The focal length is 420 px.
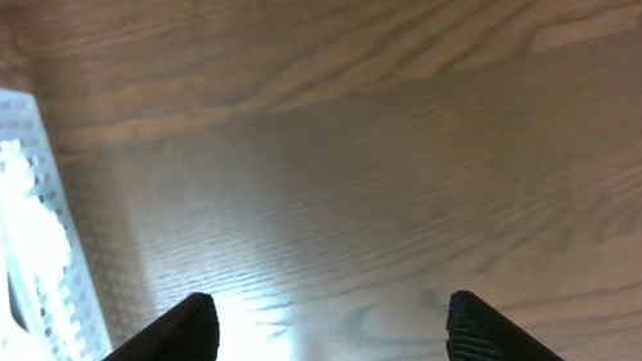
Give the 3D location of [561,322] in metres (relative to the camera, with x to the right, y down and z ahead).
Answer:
(0.222, 0.132, 0.386)

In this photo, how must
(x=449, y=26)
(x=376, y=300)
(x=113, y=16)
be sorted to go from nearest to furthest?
(x=113, y=16) → (x=449, y=26) → (x=376, y=300)

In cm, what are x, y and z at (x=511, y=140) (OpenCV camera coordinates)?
(16.4, -3.4, 35.6)

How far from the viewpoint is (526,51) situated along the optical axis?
0.346 m

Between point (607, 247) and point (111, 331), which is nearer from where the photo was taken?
point (111, 331)

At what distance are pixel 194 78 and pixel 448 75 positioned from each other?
20.5 centimetres

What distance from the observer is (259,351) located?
366mm

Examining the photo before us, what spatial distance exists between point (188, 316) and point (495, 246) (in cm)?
34.0

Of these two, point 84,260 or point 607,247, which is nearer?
point 84,260

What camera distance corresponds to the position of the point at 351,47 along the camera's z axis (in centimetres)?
33.4

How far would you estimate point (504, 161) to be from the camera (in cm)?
35.8

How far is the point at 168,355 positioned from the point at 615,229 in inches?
16.66

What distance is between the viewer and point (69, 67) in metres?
0.319

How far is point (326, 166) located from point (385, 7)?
13.6cm

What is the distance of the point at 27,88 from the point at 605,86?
1.547 feet

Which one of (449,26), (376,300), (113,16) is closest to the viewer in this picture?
(113,16)

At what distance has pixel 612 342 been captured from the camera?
394 mm

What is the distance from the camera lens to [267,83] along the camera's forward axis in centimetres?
33.3

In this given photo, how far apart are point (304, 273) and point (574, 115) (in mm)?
269

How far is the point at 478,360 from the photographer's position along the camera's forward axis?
0.257 feet

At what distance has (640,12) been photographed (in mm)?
349

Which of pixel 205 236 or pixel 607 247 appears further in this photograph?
pixel 607 247

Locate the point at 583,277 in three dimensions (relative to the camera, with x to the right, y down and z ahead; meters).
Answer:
(0.240, 0.089, 0.381)
